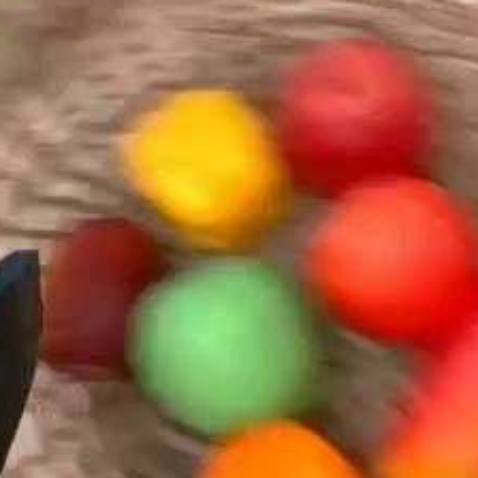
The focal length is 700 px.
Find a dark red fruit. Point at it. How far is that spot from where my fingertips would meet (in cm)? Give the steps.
Where the fingertips would meet: at (288, 276), depth ≈ 10.9 cm
Dark red fruit: at (105, 267), depth ≈ 34.8 cm
Forward = object depth − fingertip depth = 34.8 − 10.9 = 23.9 cm
Right of the fingertips ≈ -6.8 cm
Down from the fingertips ≈ 3.6 cm
Distance = √(forward² + right² + down²) = √(23.9² + (-6.8)² + 3.6²) = 25.1 cm
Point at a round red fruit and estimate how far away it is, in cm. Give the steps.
Pixel: (357, 101)
Edge pixels: (281, 132), (426, 95)
Size in pixels = √((426 − 281)² + (132 − 95)²) = 150 px
Actual size ≈ 6.8 cm
Depth = focal length × actual size / size in pixels = 700 × 6.8 / 150 = 31.7 cm
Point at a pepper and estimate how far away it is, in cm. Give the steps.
Pixel: (199, 152)
Edge pixels: (157, 109), (271, 228)
Size in pixels = √((271 − 157)² + (228 − 109)²) = 165 px
Actual size ≈ 8.3 cm
Depth = focal length × actual size / size in pixels = 700 × 8.3 / 165 = 35.2 cm
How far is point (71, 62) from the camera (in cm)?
34.7
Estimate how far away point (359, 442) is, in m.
0.320
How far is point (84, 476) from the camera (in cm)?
34.1
